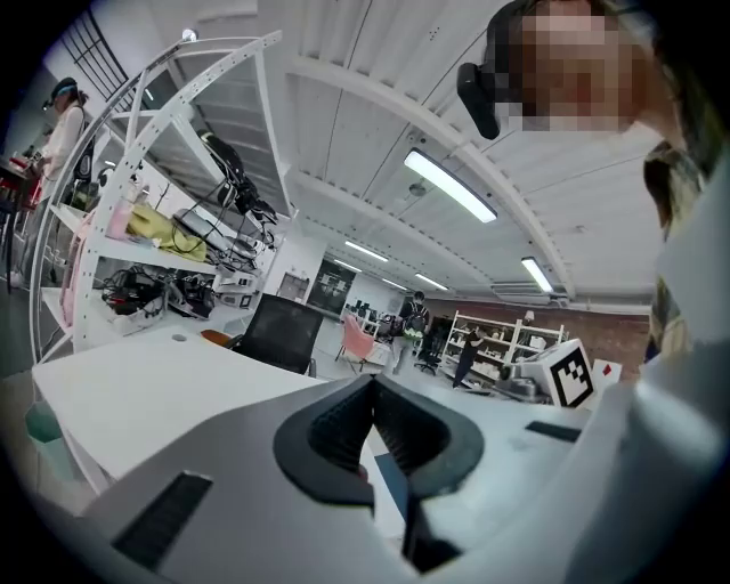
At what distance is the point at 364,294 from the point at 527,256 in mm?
3951

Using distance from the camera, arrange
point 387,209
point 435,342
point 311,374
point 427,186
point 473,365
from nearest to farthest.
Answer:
point 311,374
point 427,186
point 387,209
point 473,365
point 435,342

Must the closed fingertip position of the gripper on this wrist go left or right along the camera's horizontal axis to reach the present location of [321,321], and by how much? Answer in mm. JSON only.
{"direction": "left", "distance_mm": 363}

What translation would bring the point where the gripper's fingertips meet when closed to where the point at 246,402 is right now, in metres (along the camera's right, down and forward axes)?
(-0.345, 0.262, 0.261)

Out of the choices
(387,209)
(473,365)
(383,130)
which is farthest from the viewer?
(473,365)

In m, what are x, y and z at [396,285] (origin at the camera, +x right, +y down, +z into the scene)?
(0.827, -0.095, 5.063)

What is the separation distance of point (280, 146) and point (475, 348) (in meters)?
4.62

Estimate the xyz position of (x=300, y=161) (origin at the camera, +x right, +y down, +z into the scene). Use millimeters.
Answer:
(-1091, -2055, 2303)

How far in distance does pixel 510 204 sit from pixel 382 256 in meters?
3.11

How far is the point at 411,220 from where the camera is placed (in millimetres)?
3005

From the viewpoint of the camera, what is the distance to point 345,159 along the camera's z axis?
2047mm

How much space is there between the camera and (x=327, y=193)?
2.71m

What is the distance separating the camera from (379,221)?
3.07m

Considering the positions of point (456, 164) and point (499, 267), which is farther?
point (499, 267)

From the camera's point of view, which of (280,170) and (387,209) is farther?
(387,209)

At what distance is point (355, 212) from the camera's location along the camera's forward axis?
336.1cm

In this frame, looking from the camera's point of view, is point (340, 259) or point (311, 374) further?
point (340, 259)

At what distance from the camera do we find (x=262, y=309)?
1.12 meters

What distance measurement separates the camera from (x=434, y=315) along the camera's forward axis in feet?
17.74

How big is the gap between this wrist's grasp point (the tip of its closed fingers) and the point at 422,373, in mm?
4502

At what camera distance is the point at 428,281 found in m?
4.76

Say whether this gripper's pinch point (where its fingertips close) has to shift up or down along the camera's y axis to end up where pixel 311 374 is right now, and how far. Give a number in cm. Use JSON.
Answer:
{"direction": "down", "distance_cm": 45.3}

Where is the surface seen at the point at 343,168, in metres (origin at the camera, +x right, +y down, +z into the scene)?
(-0.364, -1.792, 2.244)

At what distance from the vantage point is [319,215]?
4.01m

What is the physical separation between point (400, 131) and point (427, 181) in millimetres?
759

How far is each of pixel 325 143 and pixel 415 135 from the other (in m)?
1.18

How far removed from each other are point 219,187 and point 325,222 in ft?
13.25
